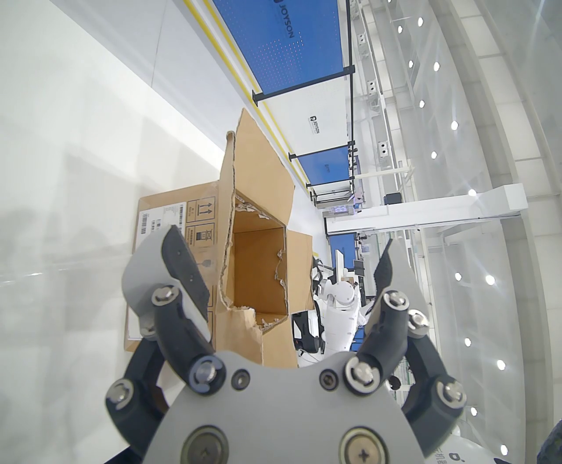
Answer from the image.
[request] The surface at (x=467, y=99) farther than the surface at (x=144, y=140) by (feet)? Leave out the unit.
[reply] 14
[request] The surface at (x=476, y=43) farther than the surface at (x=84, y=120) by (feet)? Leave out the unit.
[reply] 13
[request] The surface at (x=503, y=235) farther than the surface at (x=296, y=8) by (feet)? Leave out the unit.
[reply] 10
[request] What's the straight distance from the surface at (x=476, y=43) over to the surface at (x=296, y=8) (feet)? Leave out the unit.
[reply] 19
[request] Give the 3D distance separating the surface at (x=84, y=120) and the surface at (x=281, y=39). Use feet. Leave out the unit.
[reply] 7
